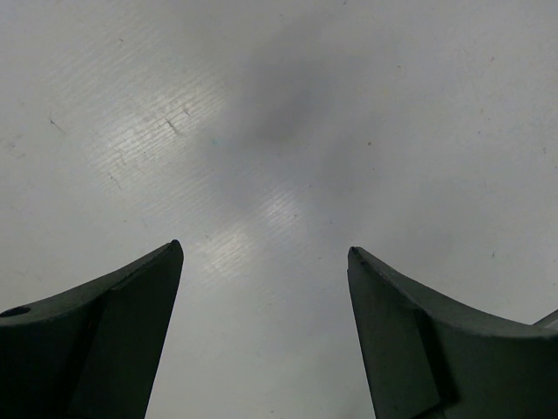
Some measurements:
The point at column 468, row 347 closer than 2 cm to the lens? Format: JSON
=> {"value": false}
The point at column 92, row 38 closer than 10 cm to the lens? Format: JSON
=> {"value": false}
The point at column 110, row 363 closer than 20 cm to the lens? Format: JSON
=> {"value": true}
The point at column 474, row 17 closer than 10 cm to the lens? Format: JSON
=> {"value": false}
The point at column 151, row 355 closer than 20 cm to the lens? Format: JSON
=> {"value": true}
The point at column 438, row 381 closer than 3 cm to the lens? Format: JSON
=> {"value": false}
